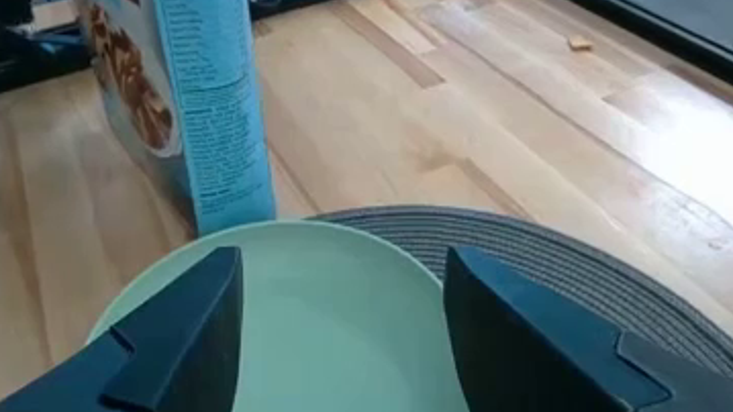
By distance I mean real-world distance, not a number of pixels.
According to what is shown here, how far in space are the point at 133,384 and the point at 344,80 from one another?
0.545 metres

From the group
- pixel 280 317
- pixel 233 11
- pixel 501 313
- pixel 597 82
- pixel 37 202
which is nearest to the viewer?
pixel 501 313

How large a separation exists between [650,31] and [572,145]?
18.5cm

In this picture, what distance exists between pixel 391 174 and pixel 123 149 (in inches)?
8.40

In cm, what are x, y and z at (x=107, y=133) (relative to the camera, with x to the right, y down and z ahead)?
(-21.5, -6.0, 54.1)

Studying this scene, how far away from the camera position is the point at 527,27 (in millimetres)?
652

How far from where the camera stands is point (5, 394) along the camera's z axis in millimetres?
358

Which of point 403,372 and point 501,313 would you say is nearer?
point 501,313

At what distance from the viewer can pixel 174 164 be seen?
0.409 meters

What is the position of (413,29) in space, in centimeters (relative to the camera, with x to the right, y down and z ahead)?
(4.4, -17.2, 65.8)

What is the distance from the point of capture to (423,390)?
34.5cm

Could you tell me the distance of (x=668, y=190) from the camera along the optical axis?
0.476 m

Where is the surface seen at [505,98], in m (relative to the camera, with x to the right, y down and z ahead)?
(0.112, -0.088, 0.563)

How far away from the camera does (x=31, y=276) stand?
1.388 feet

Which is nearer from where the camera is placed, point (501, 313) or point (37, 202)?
point (501, 313)

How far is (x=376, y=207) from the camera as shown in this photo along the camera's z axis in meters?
0.466

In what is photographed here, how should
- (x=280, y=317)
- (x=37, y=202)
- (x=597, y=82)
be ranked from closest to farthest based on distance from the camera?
(x=280, y=317)
(x=37, y=202)
(x=597, y=82)

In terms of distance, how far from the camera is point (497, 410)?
93mm

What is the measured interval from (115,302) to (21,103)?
11.92 inches

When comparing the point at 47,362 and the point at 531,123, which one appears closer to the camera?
the point at 47,362

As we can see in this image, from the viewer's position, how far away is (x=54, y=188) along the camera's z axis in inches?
19.29

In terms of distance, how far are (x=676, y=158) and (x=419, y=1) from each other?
1.039 ft

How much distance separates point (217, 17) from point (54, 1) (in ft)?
1.685
